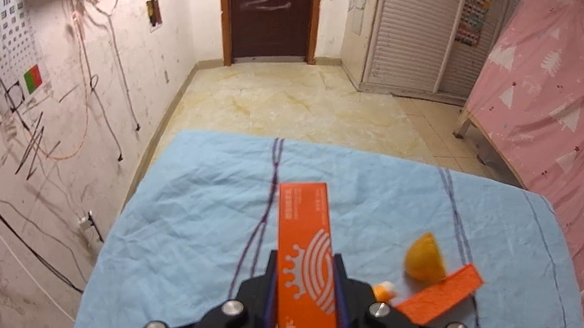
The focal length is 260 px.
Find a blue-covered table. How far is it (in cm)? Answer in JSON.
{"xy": [185, 205], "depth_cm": 22.6}
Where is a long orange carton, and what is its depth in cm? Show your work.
Pixel: (306, 238)
Endpoints: (277, 283), (334, 282)
Span in the image = √((334 - 277)² + (283 - 282)²) = 57 px
Actual span ≈ 2.3 cm
Distance from the camera = focal length × actual span / span in the image = 260 × 2.3 / 57 = 10.5 cm
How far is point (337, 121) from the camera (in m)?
1.674
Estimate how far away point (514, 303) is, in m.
0.182
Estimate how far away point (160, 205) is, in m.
0.221
